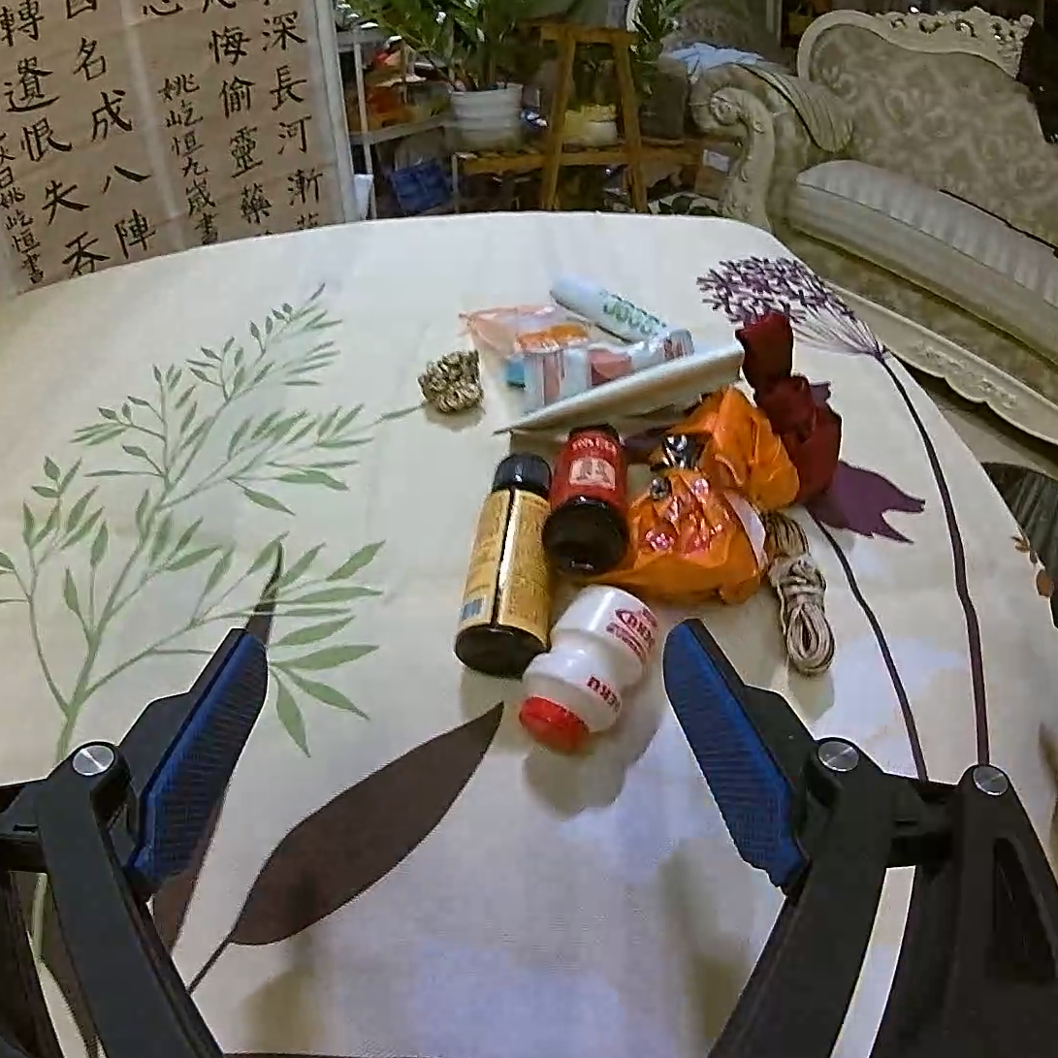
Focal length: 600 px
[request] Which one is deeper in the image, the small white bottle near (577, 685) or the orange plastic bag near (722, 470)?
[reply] The orange plastic bag.
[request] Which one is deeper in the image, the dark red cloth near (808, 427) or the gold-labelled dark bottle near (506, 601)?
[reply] The dark red cloth.
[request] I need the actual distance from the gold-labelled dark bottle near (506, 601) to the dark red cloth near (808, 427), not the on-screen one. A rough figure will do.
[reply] ~12 centimeters.
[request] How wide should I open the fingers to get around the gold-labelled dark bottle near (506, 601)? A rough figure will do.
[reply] ~2 centimeters.
